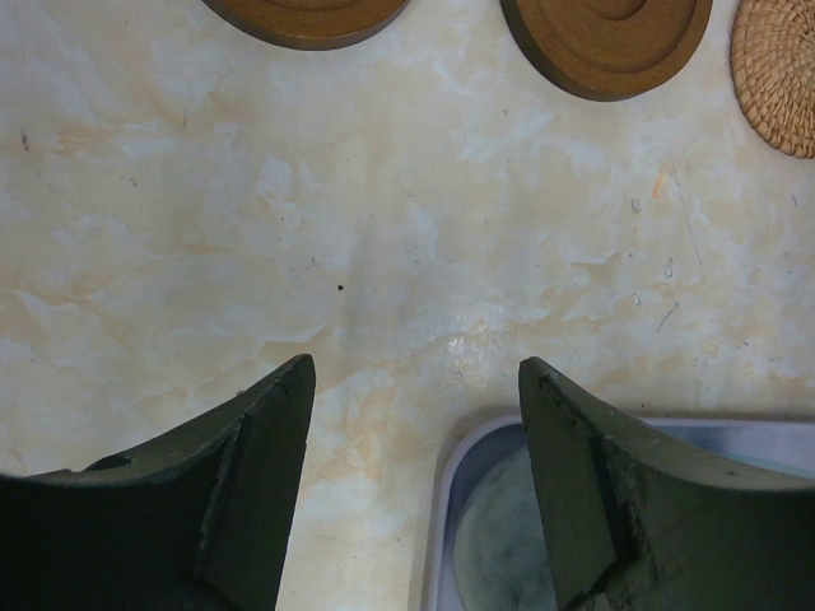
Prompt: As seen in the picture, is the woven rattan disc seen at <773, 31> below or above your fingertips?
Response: Above.

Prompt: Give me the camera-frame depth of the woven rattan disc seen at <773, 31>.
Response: ~25.6 cm.

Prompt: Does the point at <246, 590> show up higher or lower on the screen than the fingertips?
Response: Lower.

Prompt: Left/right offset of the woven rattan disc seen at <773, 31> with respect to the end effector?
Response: Right: 18.4 cm.

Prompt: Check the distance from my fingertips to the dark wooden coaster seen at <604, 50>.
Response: ~18.1 cm.

